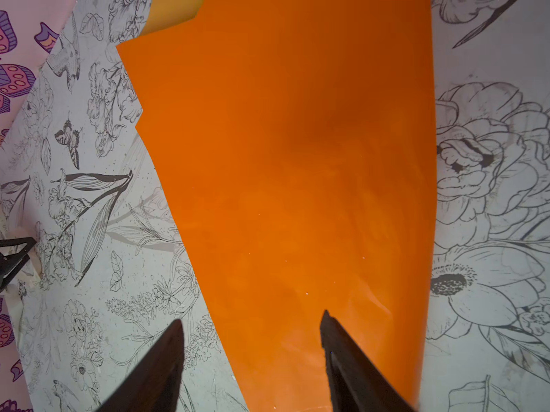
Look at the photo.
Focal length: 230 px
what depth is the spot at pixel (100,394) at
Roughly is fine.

Its depth is about 0.40 m.

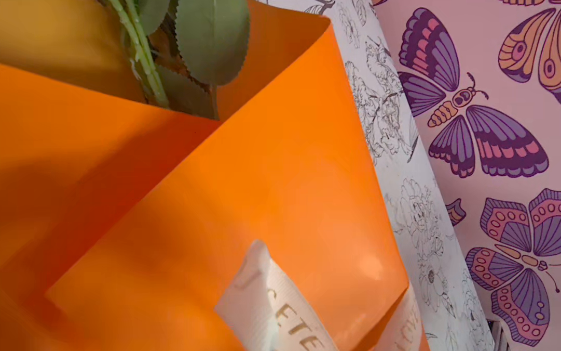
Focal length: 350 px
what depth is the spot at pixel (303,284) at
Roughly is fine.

Its depth is about 0.19 m.

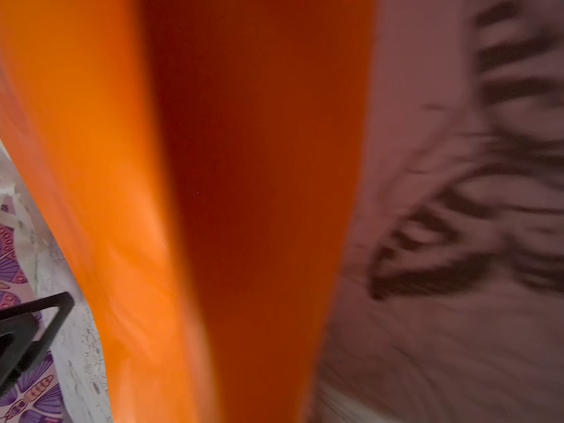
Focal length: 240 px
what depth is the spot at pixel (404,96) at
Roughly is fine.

Its depth is about 0.07 m.

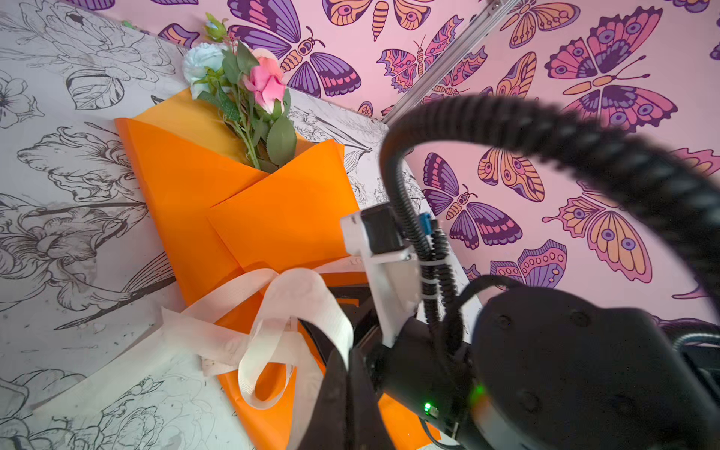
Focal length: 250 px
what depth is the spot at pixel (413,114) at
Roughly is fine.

Its depth is about 0.07 m.

